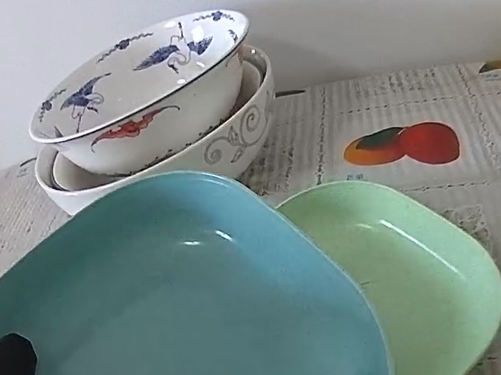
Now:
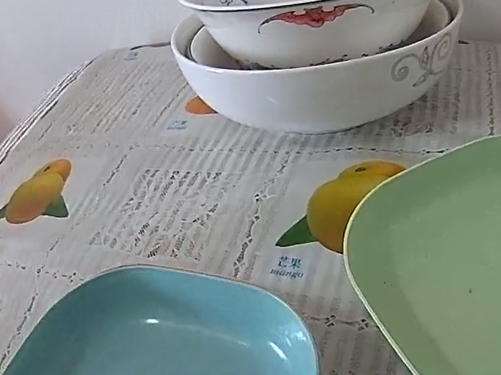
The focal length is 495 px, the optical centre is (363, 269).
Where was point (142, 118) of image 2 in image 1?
[35, 234]
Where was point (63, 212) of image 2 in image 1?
out of view
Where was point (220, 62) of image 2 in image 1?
[78, 179]
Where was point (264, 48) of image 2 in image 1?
[106, 161]
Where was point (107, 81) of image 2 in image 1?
[5, 201]
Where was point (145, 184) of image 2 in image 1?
hidden
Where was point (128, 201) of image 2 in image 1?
hidden
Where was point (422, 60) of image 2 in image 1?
[232, 138]
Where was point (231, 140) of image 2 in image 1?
hidden
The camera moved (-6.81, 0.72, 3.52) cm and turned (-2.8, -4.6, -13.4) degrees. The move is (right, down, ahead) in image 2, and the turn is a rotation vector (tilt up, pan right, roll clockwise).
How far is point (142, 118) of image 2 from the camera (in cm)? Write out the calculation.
Same point in image 1: (35, 234)
Lens distortion: too large to triangulate
Estimated depth ≈ 34.8 cm
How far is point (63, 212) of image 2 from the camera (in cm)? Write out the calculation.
Same point in image 1: out of view, so can't triangulate
Estimated depth ≈ 28.8 cm
